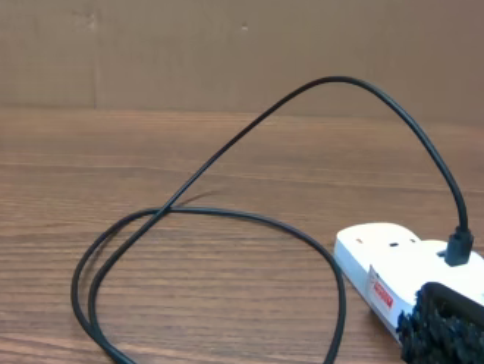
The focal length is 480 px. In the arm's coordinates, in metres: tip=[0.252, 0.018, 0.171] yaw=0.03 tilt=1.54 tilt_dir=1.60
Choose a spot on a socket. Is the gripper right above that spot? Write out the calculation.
Socket: pixel (382, 267)
Where the gripper would land: below the picture
Error right in the picture ≈ 0.123 m
Error up in the picture ≈ 0.156 m
Picture right, in the arm's axes = (cos(yaw), sin(yaw)) = (cos(0.03), sin(0.03)) = (1.000, 0.030)
Picture up, in the arm's axes = (-sin(yaw), cos(yaw)) = (-0.030, 1.000)
Move = error right × picture right + error up × picture up = 0.123 × (1.000, 0.030) + 0.156 × (-0.030, 1.000) = (0.118, 0.160) m
Target = tip + move = (0.252, 0.018) + (0.118, 0.160) = (0.370, 0.178) m
Length of the move = √(0.118² + 0.160²) = 0.199 m
Lined up (within 0.02 m)? 0.199 ≥ 0.02, so no
